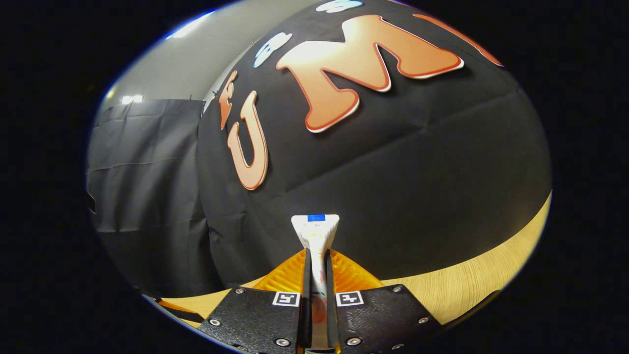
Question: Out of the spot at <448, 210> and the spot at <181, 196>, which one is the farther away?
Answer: spot at <181, 196>

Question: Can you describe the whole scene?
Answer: A wide, round fisheye view shows a black backdrop with large orange letters, including a U and an M, and some smaller pale blue shapes above them. At the bottom, a black gripper with two square printed markers and orange parts sits in front of a white object with a blue patch. A light wood-like surface is visible beneath the backdrop.

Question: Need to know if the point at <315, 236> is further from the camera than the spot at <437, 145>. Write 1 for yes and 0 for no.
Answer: 0

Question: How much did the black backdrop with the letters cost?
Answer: The photo doesn't show what the backdrop cost, so I can't tell.

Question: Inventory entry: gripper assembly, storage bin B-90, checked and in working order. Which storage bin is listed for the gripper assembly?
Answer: The gripper assembly is listed in storage bin B-90.

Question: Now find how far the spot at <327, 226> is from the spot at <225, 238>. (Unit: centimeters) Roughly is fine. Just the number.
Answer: 64

